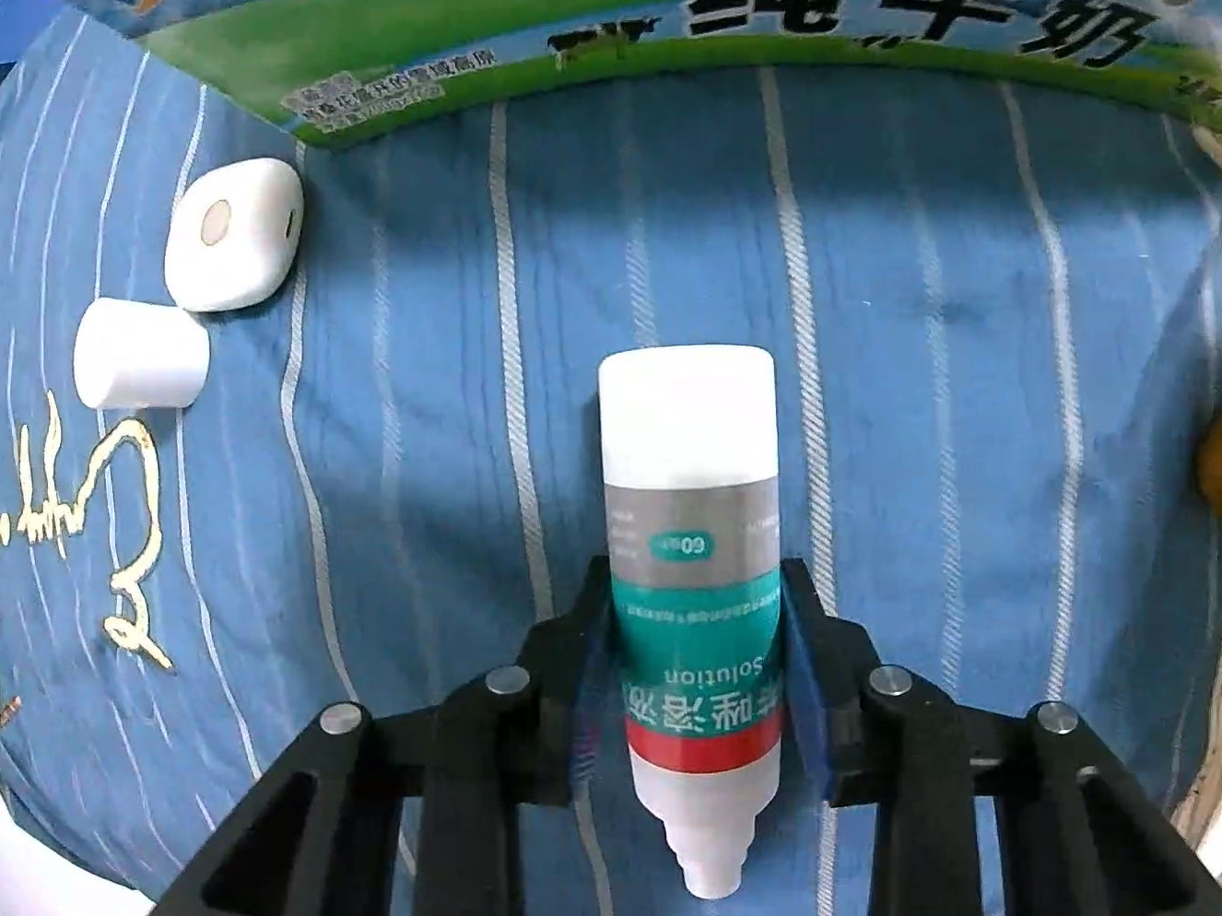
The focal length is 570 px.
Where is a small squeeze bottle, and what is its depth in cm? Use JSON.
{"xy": [687, 416], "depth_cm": 8.9}
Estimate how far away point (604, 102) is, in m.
0.12
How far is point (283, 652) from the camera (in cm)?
12.7
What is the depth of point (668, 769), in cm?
9.6
